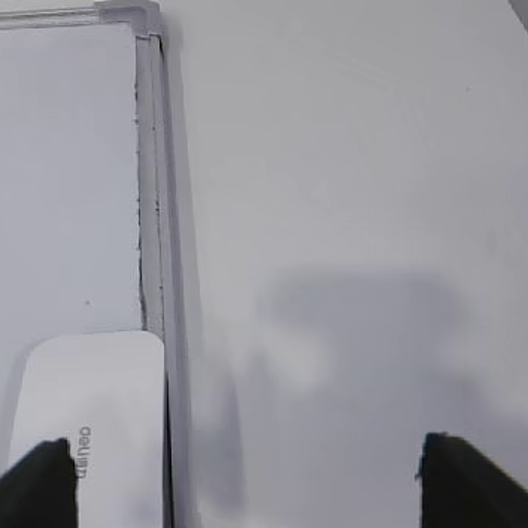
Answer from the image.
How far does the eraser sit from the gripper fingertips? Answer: 175 millimeters.
